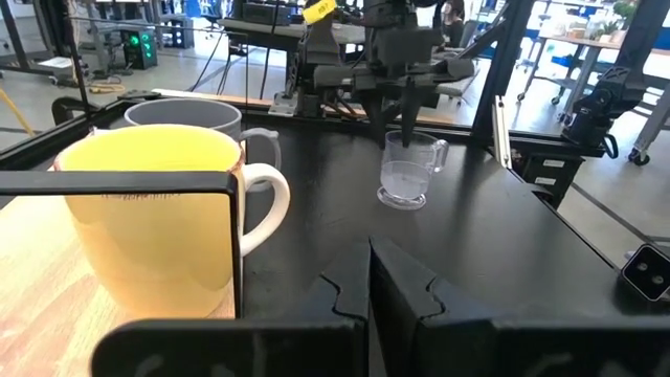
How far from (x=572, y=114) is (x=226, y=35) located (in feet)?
3.095

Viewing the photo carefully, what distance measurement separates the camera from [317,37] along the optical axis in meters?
0.608

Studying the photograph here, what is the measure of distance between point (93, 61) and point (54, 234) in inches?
171.54

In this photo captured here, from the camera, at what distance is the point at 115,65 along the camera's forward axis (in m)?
3.781

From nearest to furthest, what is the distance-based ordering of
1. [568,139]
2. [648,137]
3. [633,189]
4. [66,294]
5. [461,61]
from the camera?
[66,294], [461,61], [568,139], [633,189], [648,137]

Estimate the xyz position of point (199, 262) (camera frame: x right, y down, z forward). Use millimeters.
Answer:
(-73, 37, 177)

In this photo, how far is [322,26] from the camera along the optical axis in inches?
23.74

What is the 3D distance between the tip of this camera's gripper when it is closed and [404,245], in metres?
0.280

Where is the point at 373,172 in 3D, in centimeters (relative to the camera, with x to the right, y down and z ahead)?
(5.5, -3.0, 53.0)

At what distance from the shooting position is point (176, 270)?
0.570 feet

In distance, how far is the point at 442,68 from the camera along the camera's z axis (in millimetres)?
386

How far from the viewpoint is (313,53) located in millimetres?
619

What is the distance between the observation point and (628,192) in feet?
8.513

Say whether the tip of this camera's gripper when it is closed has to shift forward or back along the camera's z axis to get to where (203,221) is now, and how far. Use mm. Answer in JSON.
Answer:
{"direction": "forward", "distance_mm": 53}

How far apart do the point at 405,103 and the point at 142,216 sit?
319 mm

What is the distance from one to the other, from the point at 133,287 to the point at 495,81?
686 mm

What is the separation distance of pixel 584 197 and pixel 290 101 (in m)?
2.532

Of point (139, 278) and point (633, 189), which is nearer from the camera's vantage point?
point (139, 278)

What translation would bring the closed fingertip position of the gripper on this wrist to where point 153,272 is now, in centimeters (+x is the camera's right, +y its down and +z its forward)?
(-10.4, 2.2, 6.1)

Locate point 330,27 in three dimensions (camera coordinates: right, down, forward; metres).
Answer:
(-0.013, -0.293, 0.605)

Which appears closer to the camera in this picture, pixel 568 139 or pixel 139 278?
pixel 139 278

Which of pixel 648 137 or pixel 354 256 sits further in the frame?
pixel 648 137

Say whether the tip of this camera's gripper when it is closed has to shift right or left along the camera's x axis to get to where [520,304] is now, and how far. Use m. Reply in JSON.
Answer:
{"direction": "right", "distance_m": 0.165}

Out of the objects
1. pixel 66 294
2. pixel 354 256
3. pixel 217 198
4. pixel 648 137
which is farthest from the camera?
pixel 648 137

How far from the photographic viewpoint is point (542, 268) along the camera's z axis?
37.1cm

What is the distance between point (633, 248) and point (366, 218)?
225.1cm

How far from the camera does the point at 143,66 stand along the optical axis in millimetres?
3959
